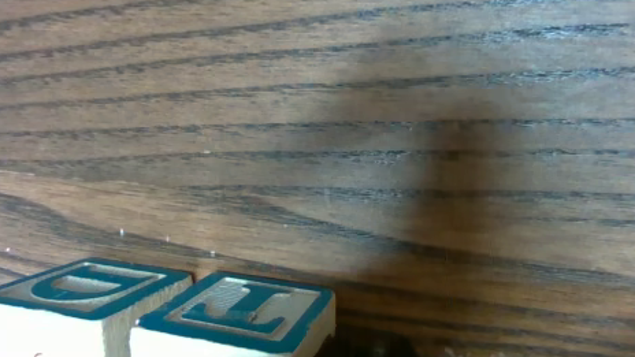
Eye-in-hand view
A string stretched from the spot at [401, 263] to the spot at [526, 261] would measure 0.025 meters.
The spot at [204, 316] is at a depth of 0.084 meters.
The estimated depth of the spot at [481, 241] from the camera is 0.087 meters.
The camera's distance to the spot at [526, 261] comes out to 0.085 meters.
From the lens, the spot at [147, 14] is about 0.104 meters away.
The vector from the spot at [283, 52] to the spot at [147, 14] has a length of 0.033 meters.
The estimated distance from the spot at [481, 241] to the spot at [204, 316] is 0.056 meters.
